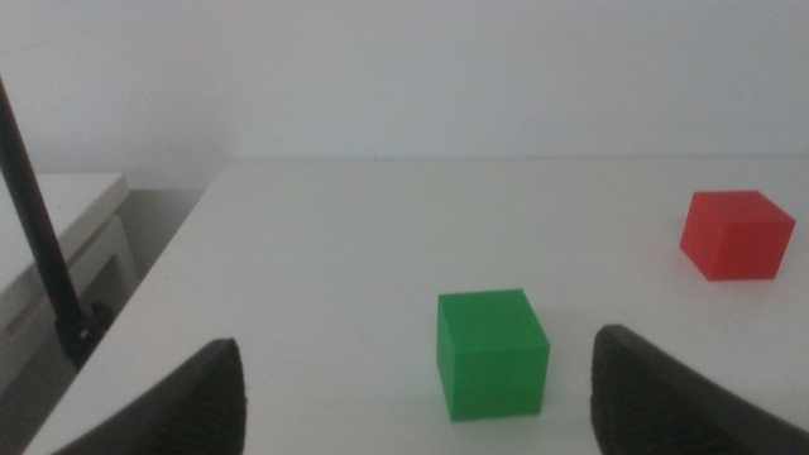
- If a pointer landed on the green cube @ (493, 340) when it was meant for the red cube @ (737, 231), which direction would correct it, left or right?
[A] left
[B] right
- B
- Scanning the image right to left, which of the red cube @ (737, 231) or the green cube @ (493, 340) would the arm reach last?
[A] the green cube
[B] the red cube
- A
